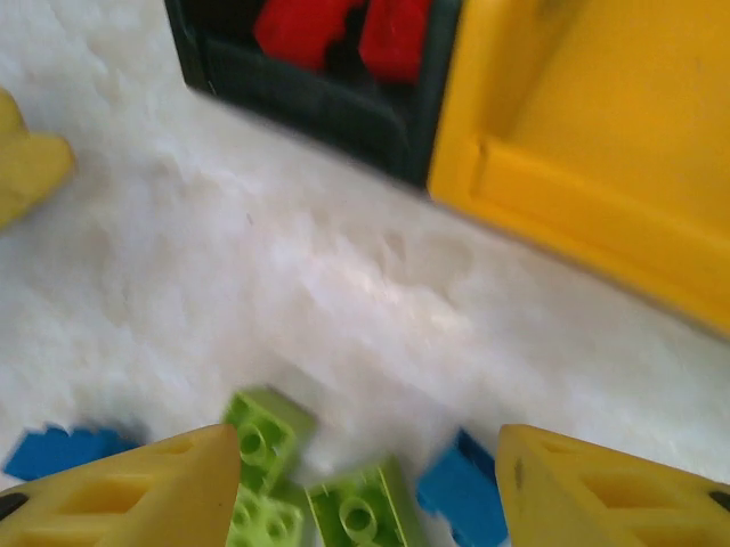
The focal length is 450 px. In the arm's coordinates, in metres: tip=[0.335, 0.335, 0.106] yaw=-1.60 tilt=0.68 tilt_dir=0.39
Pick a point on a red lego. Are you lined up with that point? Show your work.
Red lego: pixel (294, 31)
Going straight down, the gripper lands at: (438, 400)
Gap right in the picture ≈ -0.050 m
Gap up in the picture ≈ 0.153 m
Picture right, in the arm's axes = (cos(yaw), sin(yaw)) = (cos(-1.60), sin(-1.60)) = (-0.029, -1.000)
Picture up, in the arm's axes = (-sin(yaw), cos(yaw)) = (1.000, -0.029)
Move = gap right × picture right + gap up × picture up = -0.050 × (-0.029, -1.000) + 0.153 × (1.000, -0.029) = (0.154, 0.046) m
New position = tip + move = (0.335, 0.335) + (0.154, 0.046) = (0.489, 0.381) m
Distance to move = √(0.154² + 0.046²) = 0.161 m
Lined up (within 0.02 m)? 0.161 ≥ 0.02, so no
